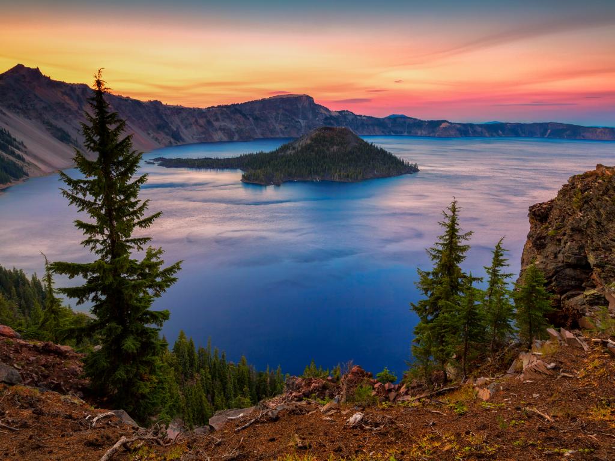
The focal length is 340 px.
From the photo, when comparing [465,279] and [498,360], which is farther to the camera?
[465,279]

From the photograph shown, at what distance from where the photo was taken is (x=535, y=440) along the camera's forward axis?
8383 millimetres

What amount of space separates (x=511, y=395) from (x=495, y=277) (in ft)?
31.4

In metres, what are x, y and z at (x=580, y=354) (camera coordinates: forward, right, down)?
(13.68, 10.93, 4.97)

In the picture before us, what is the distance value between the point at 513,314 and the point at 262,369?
62105 mm

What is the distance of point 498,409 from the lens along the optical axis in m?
10.7

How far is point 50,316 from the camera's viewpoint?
116 ft

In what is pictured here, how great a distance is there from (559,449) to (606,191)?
25953 mm

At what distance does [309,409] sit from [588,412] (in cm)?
860

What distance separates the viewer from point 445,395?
16.0 meters

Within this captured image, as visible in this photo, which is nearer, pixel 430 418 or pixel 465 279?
pixel 430 418

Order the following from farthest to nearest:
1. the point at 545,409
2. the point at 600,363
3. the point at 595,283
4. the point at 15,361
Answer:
the point at 595,283
the point at 15,361
the point at 600,363
the point at 545,409

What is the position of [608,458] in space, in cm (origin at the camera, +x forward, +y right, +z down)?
(721, 634, 482)

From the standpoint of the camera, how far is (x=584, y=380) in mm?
11453

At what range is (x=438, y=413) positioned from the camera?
36.7ft

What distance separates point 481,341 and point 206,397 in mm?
65170

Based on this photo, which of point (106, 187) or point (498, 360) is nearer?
point (106, 187)

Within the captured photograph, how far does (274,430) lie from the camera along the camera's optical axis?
10758 mm

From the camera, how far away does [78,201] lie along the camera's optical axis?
1755 cm

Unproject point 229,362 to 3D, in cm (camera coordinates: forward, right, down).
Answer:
(7275, -1669, 2820)

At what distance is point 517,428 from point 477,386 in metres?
6.50

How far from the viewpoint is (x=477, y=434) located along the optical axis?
355 inches

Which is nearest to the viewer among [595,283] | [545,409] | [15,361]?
[545,409]
